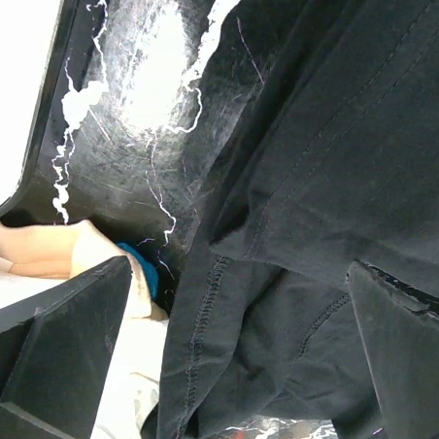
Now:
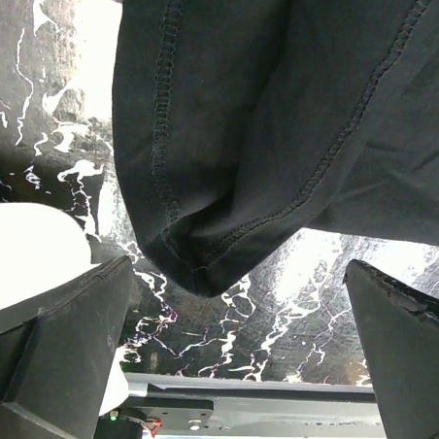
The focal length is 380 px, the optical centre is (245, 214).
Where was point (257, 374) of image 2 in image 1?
out of view
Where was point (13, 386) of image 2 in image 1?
on the gripper
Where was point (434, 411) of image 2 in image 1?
on the gripper
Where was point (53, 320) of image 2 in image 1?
on the gripper
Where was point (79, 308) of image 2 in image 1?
on the gripper
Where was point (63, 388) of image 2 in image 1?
on the gripper
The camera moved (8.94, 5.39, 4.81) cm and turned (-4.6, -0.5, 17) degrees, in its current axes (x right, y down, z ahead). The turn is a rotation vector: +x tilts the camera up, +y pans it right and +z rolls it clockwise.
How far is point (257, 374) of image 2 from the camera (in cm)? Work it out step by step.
Same point in image 1: out of view, so can't triangulate
Depth by eye ≈ 36.0 cm
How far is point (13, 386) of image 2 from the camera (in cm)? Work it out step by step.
Same point in image 1: it moves with the camera, so can't triangulate
Depth by eye ≈ 7.5 cm
